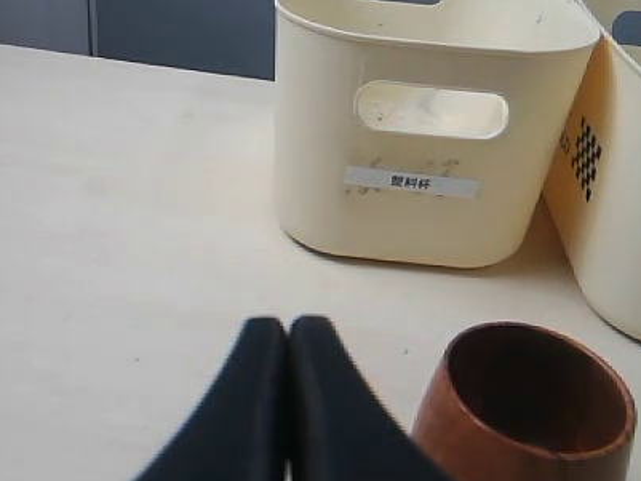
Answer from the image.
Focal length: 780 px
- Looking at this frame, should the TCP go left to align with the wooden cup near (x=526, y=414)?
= no
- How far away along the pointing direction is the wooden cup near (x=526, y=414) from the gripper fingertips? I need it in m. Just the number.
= 0.176
